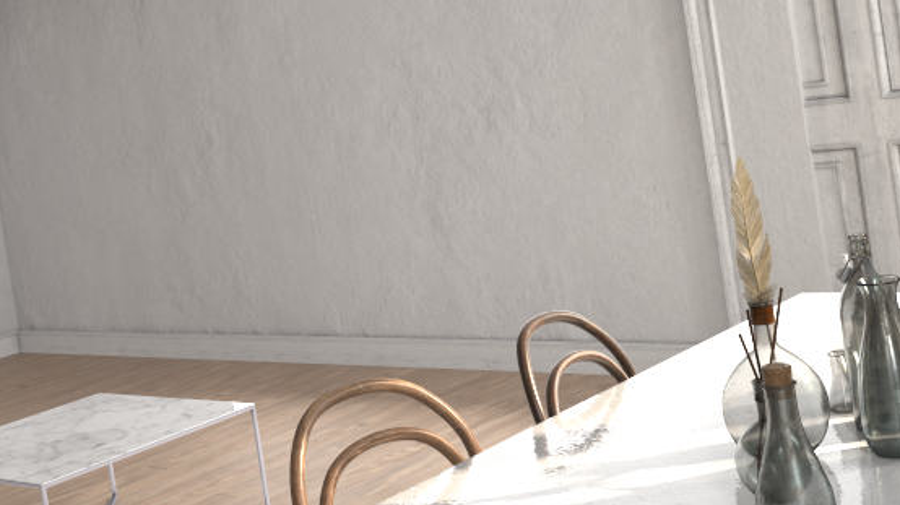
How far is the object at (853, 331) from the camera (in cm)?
223.6
